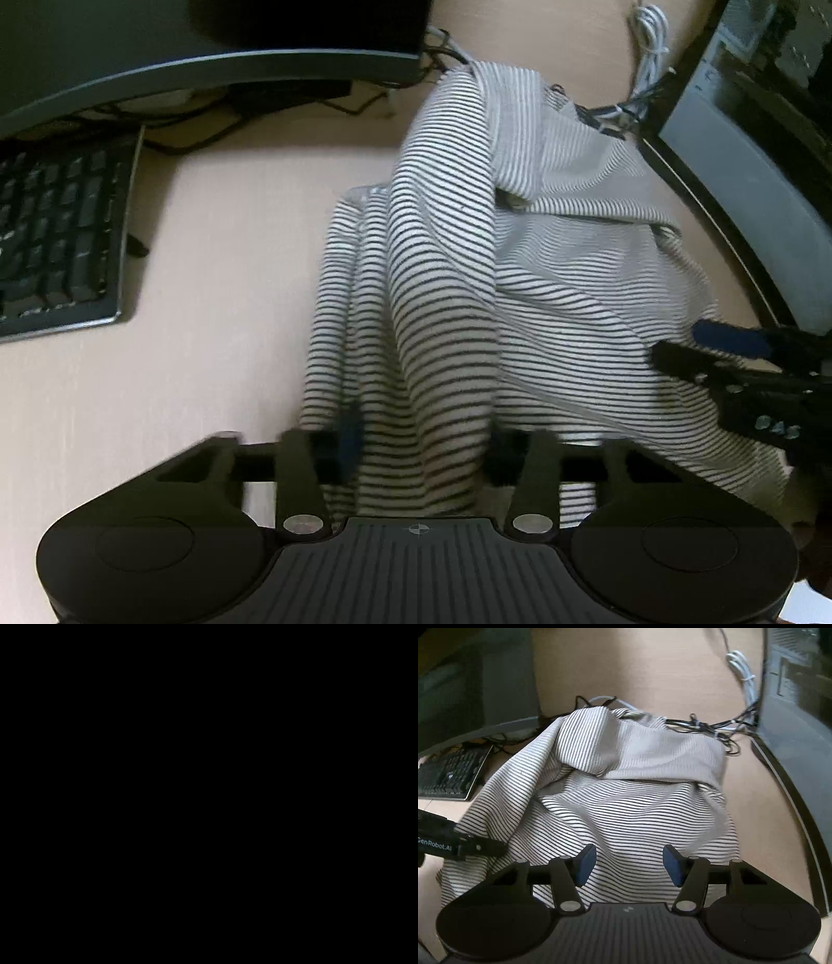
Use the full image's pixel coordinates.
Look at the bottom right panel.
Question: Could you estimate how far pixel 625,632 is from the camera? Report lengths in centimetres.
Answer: About 32.8 centimetres.

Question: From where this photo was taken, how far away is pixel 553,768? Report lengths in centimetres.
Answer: Pixel 553,768 sits about 28.2 centimetres away.

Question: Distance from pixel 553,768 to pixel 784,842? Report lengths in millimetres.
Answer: I get 324 millimetres.

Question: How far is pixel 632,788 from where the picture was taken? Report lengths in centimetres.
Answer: Depth: 27.0 centimetres.

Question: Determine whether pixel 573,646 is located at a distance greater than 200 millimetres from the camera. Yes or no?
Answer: Yes

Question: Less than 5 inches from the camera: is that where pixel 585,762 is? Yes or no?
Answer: No

